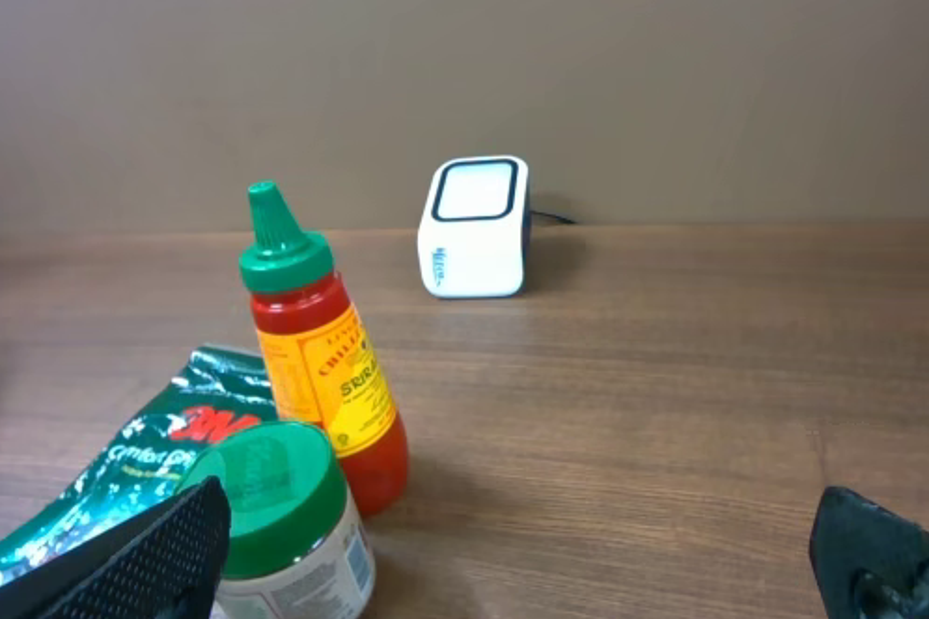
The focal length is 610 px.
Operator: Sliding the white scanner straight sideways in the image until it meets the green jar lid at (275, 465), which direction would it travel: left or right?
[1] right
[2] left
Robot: [2]
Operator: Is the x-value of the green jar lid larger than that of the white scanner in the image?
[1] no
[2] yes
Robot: [1]
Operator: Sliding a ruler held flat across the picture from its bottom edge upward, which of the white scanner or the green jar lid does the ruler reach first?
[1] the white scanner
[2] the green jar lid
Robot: [2]
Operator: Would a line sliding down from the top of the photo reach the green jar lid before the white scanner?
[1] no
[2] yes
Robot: [1]
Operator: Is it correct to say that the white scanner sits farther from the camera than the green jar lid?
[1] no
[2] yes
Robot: [2]
